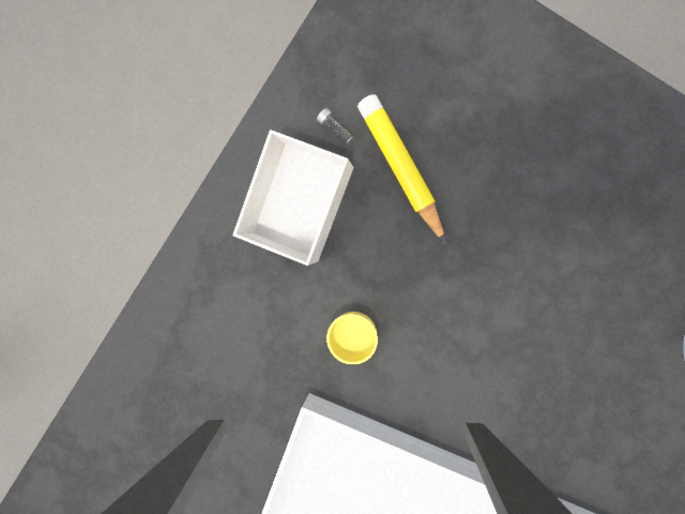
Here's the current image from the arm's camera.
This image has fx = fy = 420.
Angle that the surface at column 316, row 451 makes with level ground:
0°
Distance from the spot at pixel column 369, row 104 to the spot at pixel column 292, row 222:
10.5 cm
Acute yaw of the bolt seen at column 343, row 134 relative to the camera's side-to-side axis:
44°
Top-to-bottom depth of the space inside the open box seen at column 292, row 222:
3.8 cm
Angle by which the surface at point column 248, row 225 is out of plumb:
0°
